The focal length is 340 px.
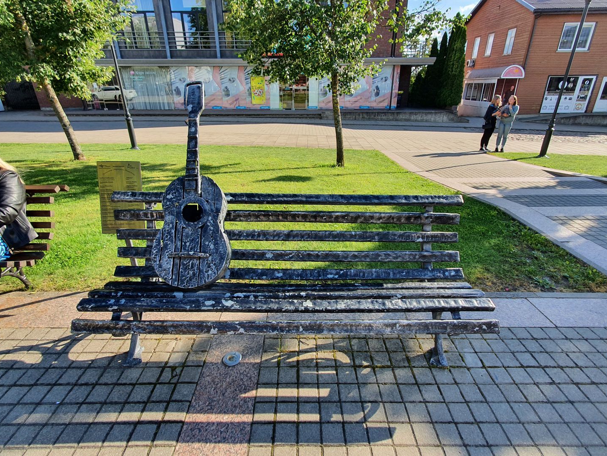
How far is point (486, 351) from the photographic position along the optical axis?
8.52ft

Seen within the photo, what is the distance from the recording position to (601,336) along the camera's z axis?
110 inches

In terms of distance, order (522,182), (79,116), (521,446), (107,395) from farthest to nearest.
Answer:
1. (79,116)
2. (522,182)
3. (107,395)
4. (521,446)

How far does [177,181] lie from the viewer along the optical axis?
2329 millimetres

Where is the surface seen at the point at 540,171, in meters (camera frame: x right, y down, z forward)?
(6.45, -1.53, 9.12)

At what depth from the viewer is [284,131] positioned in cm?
1646

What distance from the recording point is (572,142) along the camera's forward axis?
15.5 m

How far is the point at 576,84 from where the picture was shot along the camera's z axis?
23.1m

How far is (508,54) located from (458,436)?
29745mm

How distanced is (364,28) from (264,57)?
248 centimetres

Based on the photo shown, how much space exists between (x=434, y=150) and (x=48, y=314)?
1220 centimetres

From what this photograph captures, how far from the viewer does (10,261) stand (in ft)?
10.1

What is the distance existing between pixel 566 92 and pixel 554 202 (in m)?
23.6

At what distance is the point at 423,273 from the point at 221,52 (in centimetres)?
2511

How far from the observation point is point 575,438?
1933 millimetres

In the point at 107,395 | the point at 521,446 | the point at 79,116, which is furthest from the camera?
the point at 79,116

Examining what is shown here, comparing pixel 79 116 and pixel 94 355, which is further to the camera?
pixel 79 116

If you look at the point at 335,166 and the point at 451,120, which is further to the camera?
the point at 451,120

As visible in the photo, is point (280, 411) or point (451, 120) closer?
point (280, 411)

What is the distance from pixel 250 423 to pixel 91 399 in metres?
1.04

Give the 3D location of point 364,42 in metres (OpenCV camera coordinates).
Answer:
(1.39, -4.18, 7.67)

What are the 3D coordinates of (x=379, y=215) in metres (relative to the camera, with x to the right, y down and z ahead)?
(0.57, -0.09, 2.55)

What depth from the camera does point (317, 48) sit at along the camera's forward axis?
7256 mm
